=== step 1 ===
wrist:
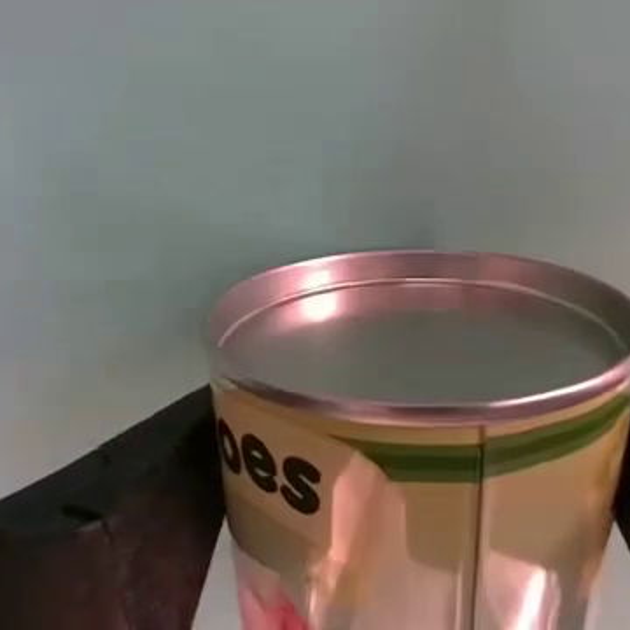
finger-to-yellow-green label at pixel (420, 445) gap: 4.4cm
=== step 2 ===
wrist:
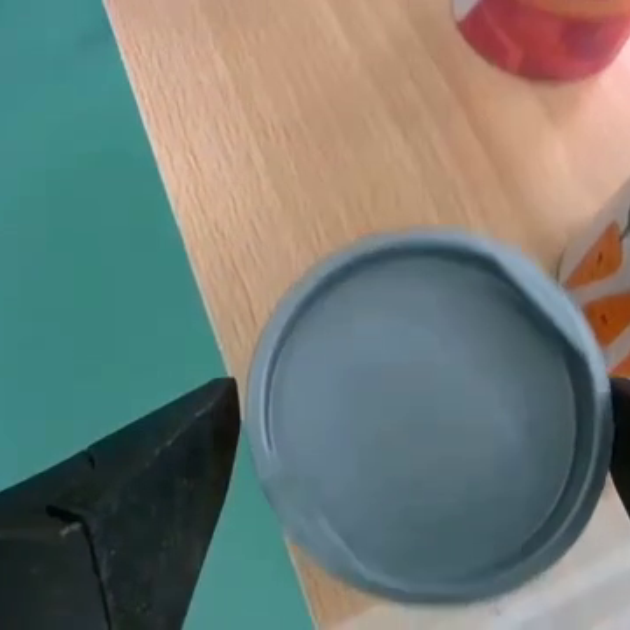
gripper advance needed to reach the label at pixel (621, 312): 2.9cm
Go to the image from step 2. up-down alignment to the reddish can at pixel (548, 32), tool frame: 7.3cm up
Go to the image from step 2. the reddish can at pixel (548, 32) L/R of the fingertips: Right
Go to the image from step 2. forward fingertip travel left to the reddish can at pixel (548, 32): 8.9cm
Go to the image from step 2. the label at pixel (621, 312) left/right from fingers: 4.7cm to the right
